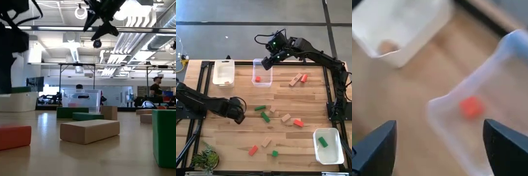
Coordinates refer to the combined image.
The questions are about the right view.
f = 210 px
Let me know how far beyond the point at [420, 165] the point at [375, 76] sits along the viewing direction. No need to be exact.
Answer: 3 inches
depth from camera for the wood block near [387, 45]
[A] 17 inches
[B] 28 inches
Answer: A
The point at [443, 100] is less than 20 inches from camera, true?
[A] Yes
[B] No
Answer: A
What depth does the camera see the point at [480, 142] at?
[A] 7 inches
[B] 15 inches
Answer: B
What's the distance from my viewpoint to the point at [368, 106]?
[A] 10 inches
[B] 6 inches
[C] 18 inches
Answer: C
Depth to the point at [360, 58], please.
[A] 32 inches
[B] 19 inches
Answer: B
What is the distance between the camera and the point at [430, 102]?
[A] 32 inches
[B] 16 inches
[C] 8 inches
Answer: B
